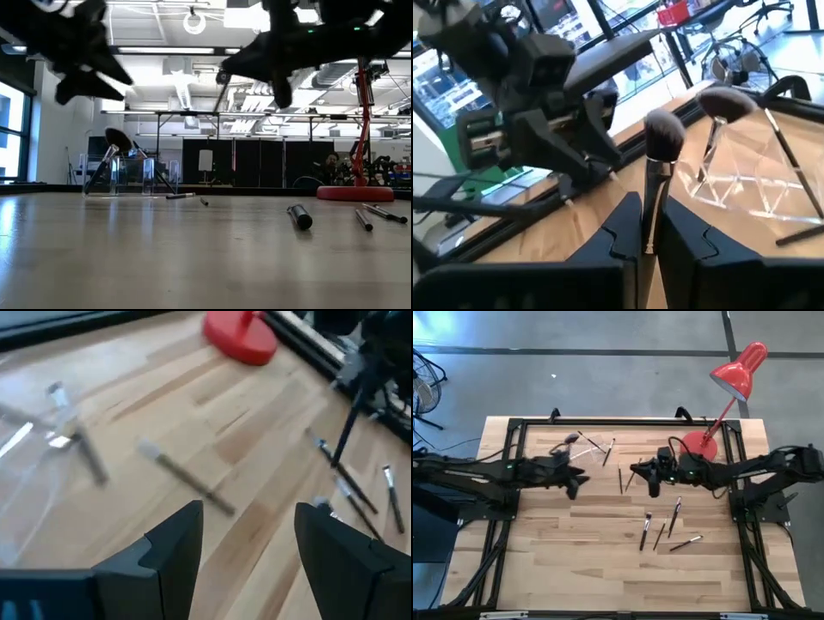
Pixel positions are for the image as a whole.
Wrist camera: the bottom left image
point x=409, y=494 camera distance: 0.449 m
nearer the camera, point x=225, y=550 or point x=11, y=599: point x=11, y=599
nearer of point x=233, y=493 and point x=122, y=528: point x=122, y=528
